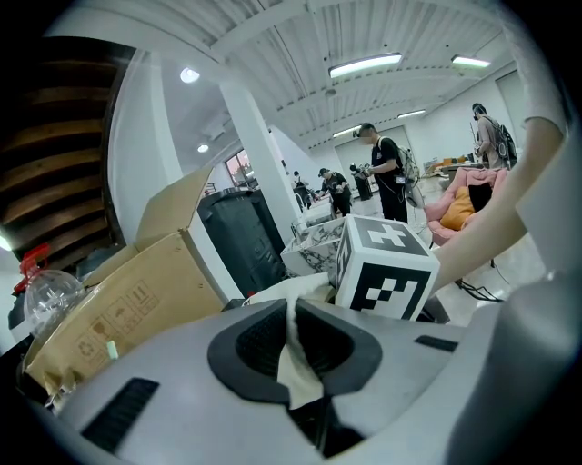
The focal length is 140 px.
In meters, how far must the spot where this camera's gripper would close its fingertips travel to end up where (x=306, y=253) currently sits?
0.694

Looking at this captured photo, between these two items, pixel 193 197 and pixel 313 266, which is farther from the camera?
pixel 313 266

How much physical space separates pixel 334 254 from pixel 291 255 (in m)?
0.255

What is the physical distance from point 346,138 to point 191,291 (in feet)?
19.159

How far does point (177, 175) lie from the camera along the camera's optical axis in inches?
21.51

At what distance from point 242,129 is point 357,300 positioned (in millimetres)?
1579

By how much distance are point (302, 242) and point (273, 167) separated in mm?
742

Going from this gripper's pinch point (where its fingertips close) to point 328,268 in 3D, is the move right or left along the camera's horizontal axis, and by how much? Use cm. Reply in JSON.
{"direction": "right", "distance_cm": 21.8}

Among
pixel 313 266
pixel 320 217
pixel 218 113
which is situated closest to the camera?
pixel 313 266

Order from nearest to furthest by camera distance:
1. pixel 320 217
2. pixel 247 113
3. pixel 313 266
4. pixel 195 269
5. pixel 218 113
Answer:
pixel 195 269 → pixel 313 266 → pixel 247 113 → pixel 320 217 → pixel 218 113

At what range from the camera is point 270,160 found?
1.176 metres

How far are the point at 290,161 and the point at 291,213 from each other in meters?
4.751

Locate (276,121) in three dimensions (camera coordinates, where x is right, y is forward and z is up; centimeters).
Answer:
(-30.0, 257.8, 248.9)

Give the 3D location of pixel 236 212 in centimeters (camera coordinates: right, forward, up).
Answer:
(-39.1, 96.4, 14.0)

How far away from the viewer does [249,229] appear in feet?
3.388

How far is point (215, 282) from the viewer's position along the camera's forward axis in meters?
0.633

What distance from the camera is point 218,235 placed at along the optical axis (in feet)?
2.796

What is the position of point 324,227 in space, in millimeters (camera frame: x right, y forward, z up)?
(294, 1172, 39)

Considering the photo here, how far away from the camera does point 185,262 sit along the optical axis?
1.017 ft

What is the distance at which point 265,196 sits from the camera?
1.311 m

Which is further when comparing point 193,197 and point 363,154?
point 363,154

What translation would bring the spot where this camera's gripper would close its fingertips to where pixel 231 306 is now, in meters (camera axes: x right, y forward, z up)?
(-0.206, 0.299, -0.198)

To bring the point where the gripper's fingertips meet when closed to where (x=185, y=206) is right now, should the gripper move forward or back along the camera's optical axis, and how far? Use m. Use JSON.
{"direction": "forward", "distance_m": 0.256}

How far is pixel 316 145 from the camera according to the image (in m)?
4.689

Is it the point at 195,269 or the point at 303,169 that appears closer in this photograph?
the point at 195,269

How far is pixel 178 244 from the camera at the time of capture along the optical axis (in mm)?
297

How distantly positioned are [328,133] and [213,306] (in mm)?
5414
